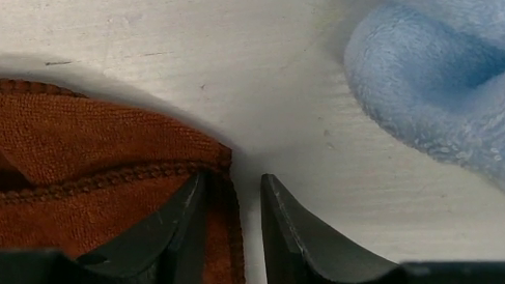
Which way the brown cloth at (10,164) moves to reach the light blue towel at (452,65), left or right in the image: right.
Vertical direction in the photo, the brown cloth at (10,164) to the light blue towel at (452,65): up.
Along the camera's depth axis, the light blue towel at (452,65) relative to the brown cloth at (10,164) is closer.
